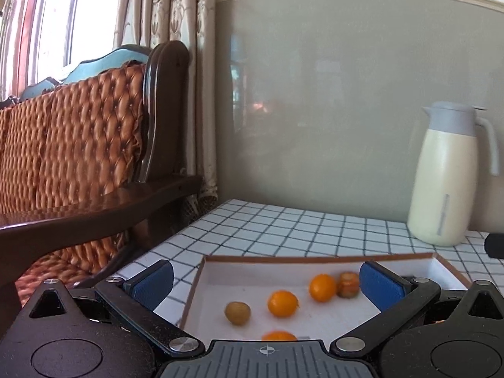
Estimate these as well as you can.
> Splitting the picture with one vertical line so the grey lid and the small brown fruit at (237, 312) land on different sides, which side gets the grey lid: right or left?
Right
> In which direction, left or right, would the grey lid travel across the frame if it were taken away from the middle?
Right
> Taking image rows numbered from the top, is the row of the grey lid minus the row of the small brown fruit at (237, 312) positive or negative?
Negative
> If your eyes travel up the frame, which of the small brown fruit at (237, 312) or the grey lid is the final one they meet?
The grey lid
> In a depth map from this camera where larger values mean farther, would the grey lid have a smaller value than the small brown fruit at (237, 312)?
No
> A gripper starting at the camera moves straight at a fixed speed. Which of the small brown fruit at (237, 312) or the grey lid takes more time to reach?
The grey lid
